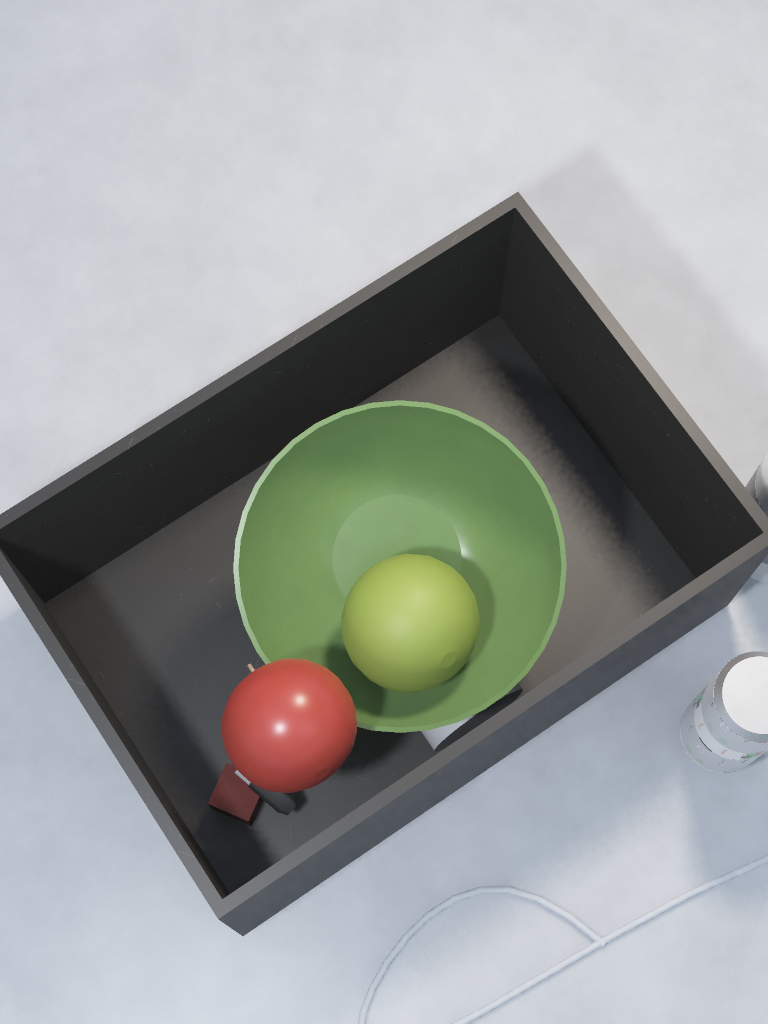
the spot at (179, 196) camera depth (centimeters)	126.4
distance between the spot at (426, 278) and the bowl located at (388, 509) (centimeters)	14.3
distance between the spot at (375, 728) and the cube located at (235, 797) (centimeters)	12.2
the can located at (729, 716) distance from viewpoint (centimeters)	102.4
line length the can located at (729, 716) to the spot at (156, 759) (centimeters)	36.8
